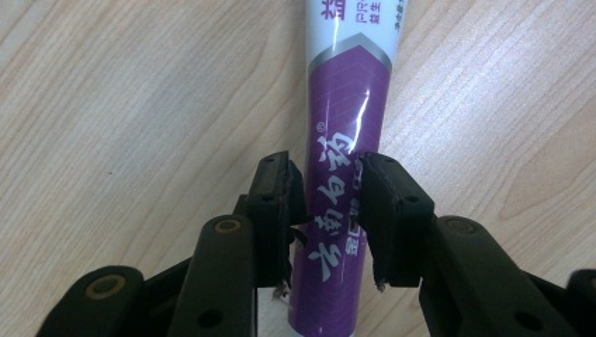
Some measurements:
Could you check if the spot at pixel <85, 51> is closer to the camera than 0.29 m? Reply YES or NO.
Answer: YES
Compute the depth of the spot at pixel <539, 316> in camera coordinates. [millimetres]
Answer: Its depth is about 47 mm.
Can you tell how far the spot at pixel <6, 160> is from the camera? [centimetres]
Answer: Around 13.5 cm.
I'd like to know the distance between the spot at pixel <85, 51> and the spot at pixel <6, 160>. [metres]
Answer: Looks like 0.062 m.
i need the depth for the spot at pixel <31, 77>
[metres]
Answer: 0.128 m, roughly.
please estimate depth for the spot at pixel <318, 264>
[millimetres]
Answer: Maybe 96 mm.
